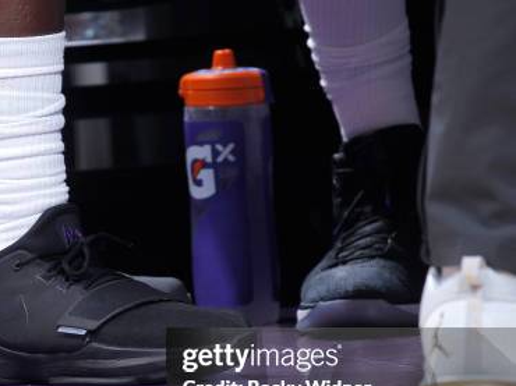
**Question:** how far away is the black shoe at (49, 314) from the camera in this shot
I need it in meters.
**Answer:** ~1.86 meters.

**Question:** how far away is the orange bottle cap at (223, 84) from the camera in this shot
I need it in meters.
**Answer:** ~2.35 meters.

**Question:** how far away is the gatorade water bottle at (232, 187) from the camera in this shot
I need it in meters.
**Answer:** ~2.34 meters.

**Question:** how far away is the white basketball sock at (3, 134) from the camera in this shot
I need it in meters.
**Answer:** ~1.86 meters.

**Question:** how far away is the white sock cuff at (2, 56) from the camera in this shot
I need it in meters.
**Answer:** ~1.85 meters.

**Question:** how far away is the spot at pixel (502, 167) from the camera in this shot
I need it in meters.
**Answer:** ~1.61 meters.

